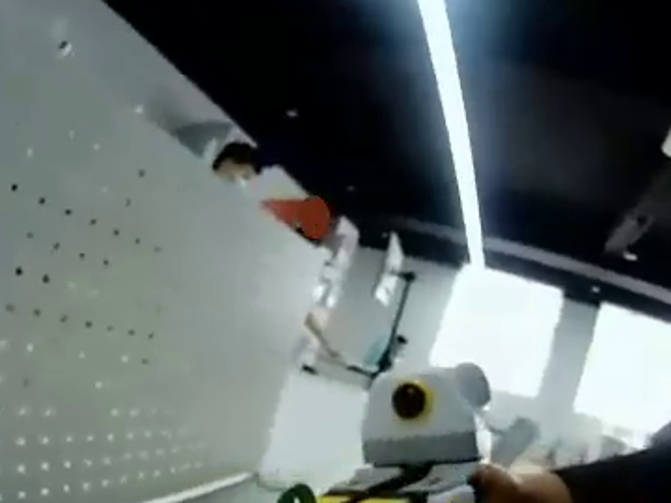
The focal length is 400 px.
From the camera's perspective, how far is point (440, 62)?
200.5 cm

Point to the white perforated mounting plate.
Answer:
(19, 295)

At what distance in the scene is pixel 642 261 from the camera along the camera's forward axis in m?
3.466

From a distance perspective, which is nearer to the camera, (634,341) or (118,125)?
(118,125)

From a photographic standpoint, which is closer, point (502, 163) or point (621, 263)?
point (502, 163)

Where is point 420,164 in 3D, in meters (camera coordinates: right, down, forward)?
(0.775, -0.837, 3.648)

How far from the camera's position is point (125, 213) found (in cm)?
29.7

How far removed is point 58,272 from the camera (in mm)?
247

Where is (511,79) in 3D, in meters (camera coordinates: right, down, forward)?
(1.087, -1.186, 2.257)

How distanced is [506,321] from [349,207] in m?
2.545

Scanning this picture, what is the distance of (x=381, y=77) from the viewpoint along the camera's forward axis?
270.6cm

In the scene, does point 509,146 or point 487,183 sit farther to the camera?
point 487,183

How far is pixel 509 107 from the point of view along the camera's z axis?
250.8 cm

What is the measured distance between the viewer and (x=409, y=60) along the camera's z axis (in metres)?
2.454

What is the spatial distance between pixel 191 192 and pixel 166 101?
116.45 inches

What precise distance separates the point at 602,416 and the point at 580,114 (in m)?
3.936

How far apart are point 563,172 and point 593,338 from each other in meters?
2.718

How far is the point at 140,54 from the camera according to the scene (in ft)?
8.000
